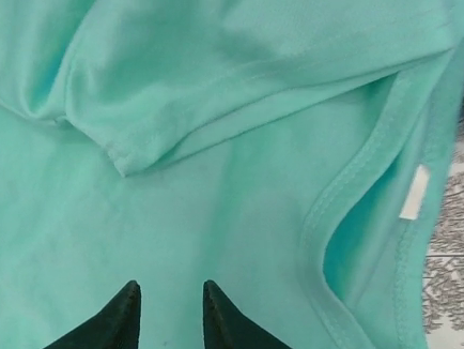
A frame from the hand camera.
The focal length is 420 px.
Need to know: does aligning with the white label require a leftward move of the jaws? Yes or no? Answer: no
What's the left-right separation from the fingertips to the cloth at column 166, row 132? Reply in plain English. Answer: 3 millimetres to the left, approximately.
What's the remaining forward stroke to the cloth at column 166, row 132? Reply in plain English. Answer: The cloth at column 166, row 132: 95 millimetres.
